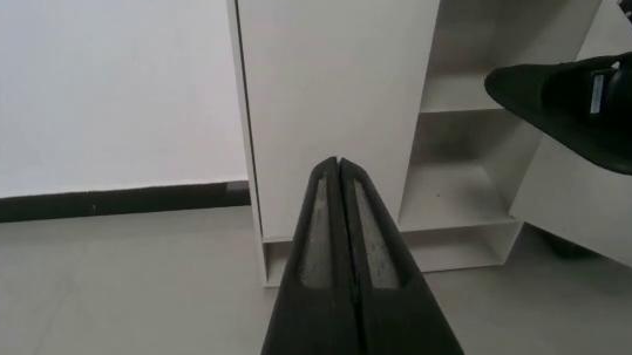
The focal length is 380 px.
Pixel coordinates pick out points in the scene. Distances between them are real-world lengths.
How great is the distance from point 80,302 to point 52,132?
0.31 m

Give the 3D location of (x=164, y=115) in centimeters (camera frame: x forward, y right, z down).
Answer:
(69.6, -27.8, -11.4)

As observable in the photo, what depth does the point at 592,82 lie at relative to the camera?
12.65 inches

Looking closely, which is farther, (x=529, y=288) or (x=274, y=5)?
(x=529, y=288)

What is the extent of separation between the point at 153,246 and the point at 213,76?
34.7 cm

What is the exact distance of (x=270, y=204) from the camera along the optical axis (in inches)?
21.82

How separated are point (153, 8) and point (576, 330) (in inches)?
34.85

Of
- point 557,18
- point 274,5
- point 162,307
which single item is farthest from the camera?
point 162,307

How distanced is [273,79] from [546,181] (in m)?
0.44

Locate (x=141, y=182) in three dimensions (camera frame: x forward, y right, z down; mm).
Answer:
(762, -354, 10)

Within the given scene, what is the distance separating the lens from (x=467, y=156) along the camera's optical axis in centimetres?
75.5

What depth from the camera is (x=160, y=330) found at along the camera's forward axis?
2.013ft

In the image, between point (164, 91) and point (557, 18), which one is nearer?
point (557, 18)

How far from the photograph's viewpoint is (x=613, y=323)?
0.67m

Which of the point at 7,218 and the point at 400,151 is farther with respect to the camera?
the point at 7,218

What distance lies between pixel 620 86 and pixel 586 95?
24 mm

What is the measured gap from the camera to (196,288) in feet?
2.21

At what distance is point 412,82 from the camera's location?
477 millimetres

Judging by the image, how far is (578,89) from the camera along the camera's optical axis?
335 mm

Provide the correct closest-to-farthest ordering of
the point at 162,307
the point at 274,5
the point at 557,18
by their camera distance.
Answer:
the point at 274,5 < the point at 557,18 < the point at 162,307

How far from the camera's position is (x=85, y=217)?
2.543 feet

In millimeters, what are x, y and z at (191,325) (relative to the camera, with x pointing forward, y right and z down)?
(624, -208, 247)

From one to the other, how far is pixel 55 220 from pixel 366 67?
0.71m
